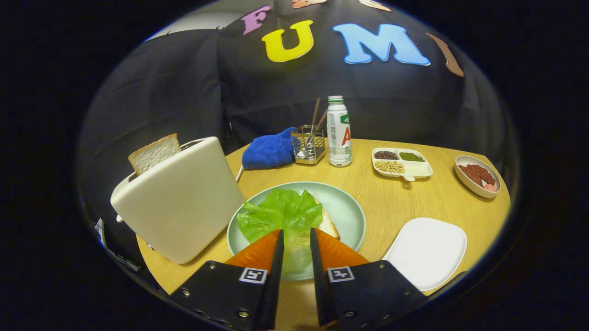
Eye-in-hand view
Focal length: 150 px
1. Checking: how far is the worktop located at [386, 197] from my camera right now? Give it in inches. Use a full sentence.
The depth of the worktop located at [386, 197] is 10.0 inches.
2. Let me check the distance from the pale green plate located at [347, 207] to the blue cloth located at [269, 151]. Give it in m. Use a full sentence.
The distance of the pale green plate located at [347, 207] from the blue cloth located at [269, 151] is about 0.298 meters.
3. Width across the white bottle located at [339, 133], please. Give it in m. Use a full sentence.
The white bottle located at [339, 133] is roughly 0.060 meters across.
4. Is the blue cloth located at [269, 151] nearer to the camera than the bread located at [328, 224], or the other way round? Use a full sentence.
Comparing the bread located at [328, 224] with the blue cloth located at [269, 151], the nearer to the camera is the bread.
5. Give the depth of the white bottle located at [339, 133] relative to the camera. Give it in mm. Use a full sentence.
In camera coordinates, the white bottle located at [339, 133] has a depth of 353 millimeters.
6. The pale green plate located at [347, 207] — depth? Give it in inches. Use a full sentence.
From where the picture was taken, the pale green plate located at [347, 207] is about 9.0 inches away.
